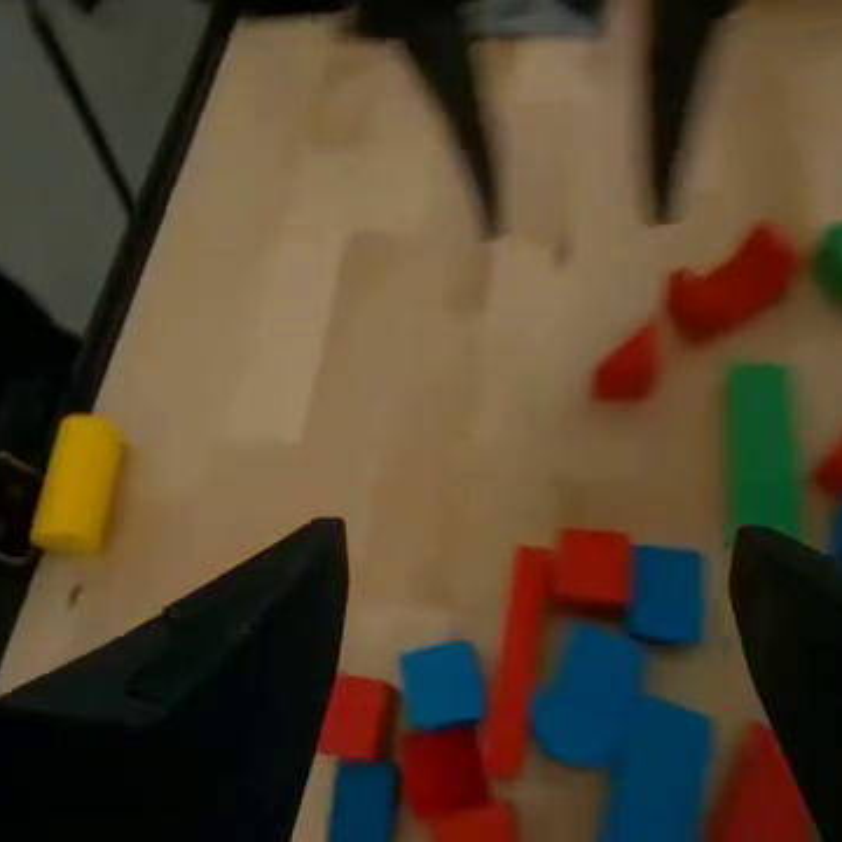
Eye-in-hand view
(1) If a tape measure were stretched from the yellow cylinder block at (x=68, y=529) to the red square block at (x=363, y=698), which way would it unroll in the image, right or left?
Solution: right
(2) Starting a slow downward pan at the top of the picture, which would a viewer see before the other: the yellow cylinder block at (x=68, y=529) or the red square block at (x=363, y=698)?
Solution: the yellow cylinder block
(3) If the yellow cylinder block at (x=68, y=529) is tapped gently on its right side as the camera sees it, so it shifts a bit, are the blue block at (x=443, y=667) and the yellow cylinder block at (x=68, y=529) closer together or further apart afterwards?
Solution: further apart
(4) As seen from the camera, a string stretched from the red square block at (x=363, y=698) to the gripper would run in which direction, left or right?
Solution: right
(5) If the gripper ignored the item closer to the image's top edge, which of the yellow cylinder block at (x=68, y=529) or the blue block at (x=443, y=667) would it pick?
Solution: the blue block
